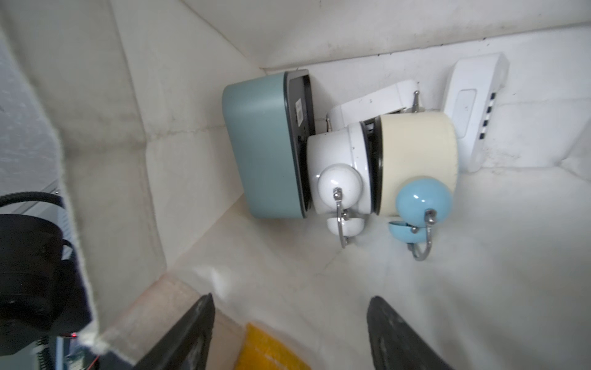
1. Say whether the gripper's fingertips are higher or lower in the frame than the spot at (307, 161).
lower
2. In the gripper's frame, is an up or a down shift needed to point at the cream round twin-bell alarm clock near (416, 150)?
up
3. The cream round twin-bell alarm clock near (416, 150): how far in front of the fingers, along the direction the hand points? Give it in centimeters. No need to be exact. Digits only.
8
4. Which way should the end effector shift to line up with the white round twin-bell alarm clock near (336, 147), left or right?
right
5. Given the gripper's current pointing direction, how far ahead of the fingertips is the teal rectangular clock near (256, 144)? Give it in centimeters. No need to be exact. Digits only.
7
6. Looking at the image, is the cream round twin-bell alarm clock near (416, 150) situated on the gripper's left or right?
right
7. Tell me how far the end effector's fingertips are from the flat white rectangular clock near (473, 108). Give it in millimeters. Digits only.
205
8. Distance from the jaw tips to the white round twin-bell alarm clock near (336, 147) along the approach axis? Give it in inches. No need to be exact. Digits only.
4
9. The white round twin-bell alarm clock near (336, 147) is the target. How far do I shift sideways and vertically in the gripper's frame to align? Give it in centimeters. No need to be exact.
right 4, up 4
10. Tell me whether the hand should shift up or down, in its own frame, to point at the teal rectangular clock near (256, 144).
up
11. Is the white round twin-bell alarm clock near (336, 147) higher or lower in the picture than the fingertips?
higher
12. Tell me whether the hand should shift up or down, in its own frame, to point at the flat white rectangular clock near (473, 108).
up
